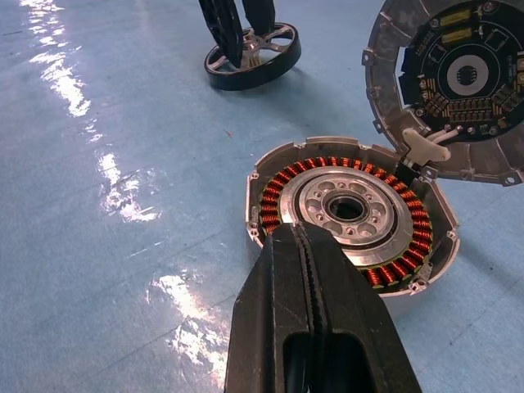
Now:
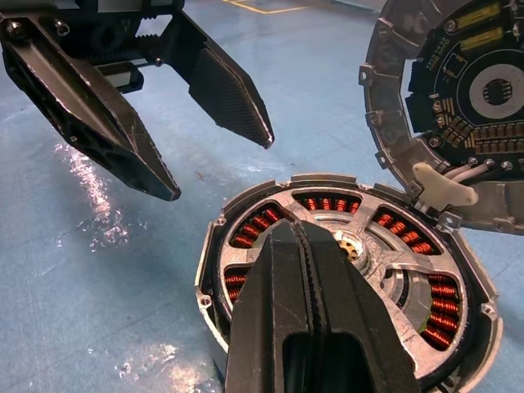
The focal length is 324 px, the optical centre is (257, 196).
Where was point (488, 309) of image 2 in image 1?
[451, 235]
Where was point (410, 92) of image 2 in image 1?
[402, 72]
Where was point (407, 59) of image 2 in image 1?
[401, 46]
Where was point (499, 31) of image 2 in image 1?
[469, 30]
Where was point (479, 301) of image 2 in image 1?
[446, 229]
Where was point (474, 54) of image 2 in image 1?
[451, 46]
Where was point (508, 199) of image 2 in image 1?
[471, 155]
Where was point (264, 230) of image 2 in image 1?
[287, 182]
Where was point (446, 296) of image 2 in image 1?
[423, 227]
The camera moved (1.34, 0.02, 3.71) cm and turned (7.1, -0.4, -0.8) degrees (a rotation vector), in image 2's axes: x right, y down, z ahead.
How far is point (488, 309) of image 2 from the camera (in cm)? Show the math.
Same point in image 1: (451, 235)
Lens distortion: small
With the camera's turn undone = (451, 235) rotated by (-7.1, 0.4, 0.8) degrees = (458, 280)
Parallax in x = 458 - 488 = -30 px
Pixels from centre = 458 - 257 = 201 px
Depth = (focal length * move right - pixels from centre * move ahead) / parallax = (324 * 1.34 - 201 * 3.71) / (-30) = (434.16 - 745.71) / (-30) = -311.55 / (-30) = 10.4 cm
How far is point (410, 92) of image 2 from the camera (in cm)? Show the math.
Same point in image 1: (402, 72)
Lens distortion: small
With the camera's turn undone = (402, 72) rotated by (-7.1, 0.4, 0.8) degrees = (401, 118)
Parallax in y = 118 - 92 = 26 px
Pixels from centre = 118 - 196 = -78 px
Depth = (focal length * move down - pixels from centre * move ahead) / parallax = (324 * 0.02 - (-78) * 3.71) / 26 = (6.48 - (-289.38)) / 26 = 295.86 / 26 = 11.4 cm
